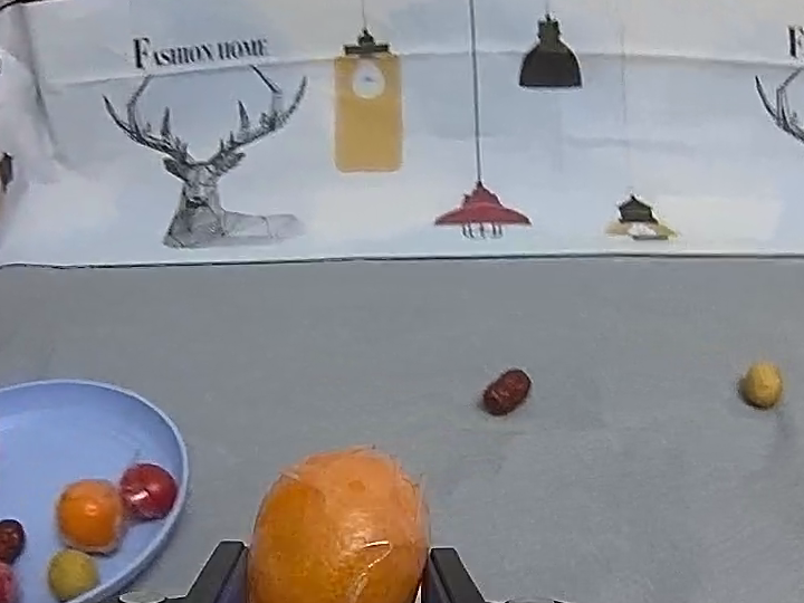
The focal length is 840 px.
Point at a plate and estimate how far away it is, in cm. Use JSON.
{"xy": [64, 430], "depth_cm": 49.2}
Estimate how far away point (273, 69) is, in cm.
72.5
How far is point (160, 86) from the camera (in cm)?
73.7
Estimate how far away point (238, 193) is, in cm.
73.7
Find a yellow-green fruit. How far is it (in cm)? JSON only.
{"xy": [69, 571], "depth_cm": 38.5}
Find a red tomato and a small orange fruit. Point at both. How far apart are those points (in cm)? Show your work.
Red tomato: at (144, 486), depth ≈ 42.8 cm
Small orange fruit: at (88, 510), depth ≈ 40.4 cm
Difference across the image ≈ 2.6 cm
Depth difference = 42.8 − 40.4 = 2.4 cm
Total distance = √(difference across the image² + depth difference²) = √(2.6² + 2.4²) = 3.5 cm
